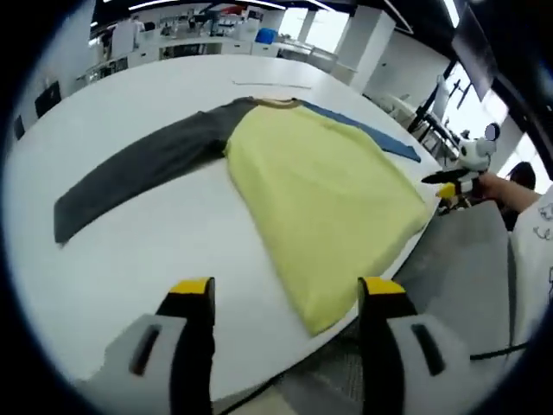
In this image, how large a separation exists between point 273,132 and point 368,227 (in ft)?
0.730

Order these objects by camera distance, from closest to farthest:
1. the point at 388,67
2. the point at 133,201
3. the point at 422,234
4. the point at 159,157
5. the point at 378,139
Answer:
the point at 133,201 → the point at 159,157 → the point at 422,234 → the point at 378,139 → the point at 388,67

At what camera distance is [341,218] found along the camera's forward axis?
23.0 cm

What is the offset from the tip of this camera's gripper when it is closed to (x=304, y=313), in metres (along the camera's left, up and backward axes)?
(-0.022, -0.055, -0.025)

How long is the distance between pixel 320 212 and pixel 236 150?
0.149m

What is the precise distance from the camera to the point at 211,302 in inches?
3.47

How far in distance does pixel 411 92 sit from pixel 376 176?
16.223 feet

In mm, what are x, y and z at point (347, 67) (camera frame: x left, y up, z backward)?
(-1324, 2821, -2884)

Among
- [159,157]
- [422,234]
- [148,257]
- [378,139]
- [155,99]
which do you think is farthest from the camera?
[378,139]

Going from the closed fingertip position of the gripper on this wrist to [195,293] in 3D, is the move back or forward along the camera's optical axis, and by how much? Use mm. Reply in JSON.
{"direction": "back", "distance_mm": 41}

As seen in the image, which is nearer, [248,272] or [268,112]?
[248,272]

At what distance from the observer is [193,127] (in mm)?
268

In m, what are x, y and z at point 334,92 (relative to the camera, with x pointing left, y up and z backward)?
(-0.212, 0.462, -0.650)

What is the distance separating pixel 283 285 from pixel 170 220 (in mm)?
138

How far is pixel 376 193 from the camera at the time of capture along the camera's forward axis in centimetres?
29.0

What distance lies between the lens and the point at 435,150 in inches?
59.70

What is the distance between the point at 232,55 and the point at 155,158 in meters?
0.940

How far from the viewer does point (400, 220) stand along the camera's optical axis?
0.882 ft

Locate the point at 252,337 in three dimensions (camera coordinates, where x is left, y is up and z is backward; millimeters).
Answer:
(28, -119, -127)

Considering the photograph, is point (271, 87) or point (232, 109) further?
point (271, 87)

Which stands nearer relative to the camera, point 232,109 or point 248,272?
point 248,272

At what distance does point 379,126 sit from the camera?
551 mm

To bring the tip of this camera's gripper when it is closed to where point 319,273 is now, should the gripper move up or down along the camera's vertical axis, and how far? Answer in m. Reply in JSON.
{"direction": "down", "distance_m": 0.024}

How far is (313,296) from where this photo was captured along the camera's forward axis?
0.532ft

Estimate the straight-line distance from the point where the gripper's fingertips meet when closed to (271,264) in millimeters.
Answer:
54

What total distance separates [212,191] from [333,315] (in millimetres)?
194

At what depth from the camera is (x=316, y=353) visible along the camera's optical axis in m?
0.128
